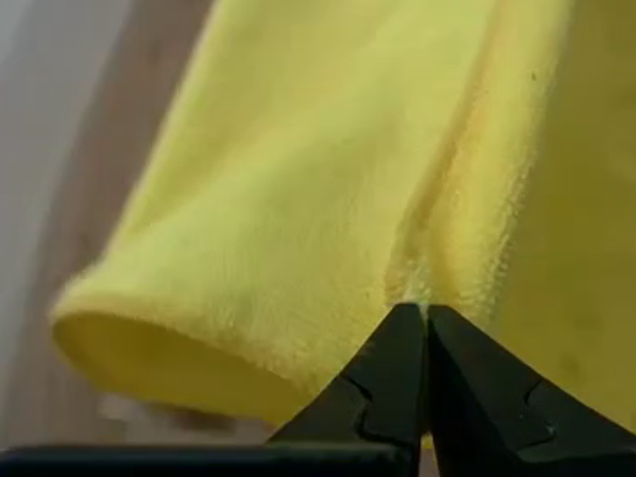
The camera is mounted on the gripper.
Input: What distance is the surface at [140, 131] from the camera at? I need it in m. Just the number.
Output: 0.246
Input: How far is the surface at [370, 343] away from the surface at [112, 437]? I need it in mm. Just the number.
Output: 148
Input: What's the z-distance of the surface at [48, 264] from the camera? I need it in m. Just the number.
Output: 0.225
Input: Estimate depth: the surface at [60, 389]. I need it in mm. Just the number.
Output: 207
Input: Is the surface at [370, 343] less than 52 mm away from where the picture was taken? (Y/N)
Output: N.
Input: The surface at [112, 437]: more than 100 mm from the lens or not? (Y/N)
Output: Y.
